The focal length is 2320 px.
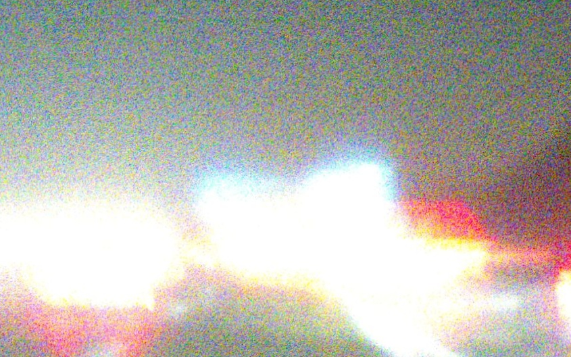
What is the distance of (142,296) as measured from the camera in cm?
4210

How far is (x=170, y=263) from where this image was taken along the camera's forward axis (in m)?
42.3

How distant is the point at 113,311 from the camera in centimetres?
4196

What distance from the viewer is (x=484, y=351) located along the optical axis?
27.3 m

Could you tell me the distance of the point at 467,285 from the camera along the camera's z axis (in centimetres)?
5818
